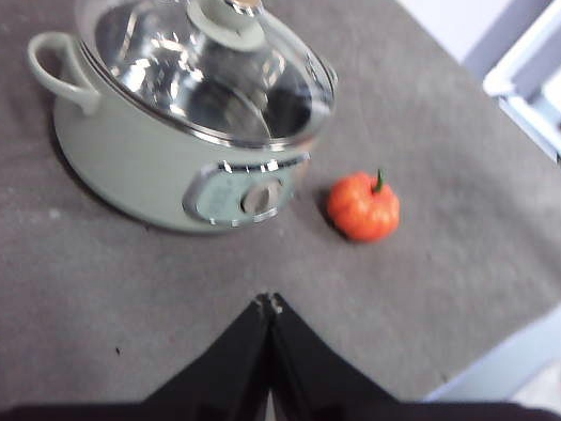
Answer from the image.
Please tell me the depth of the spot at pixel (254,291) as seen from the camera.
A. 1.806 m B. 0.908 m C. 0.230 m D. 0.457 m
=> D. 0.457 m
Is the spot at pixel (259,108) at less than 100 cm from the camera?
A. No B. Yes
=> B. Yes
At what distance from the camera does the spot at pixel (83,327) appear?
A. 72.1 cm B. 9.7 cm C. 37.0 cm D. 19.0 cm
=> C. 37.0 cm
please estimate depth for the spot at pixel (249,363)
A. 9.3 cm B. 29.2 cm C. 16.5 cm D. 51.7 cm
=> A. 9.3 cm
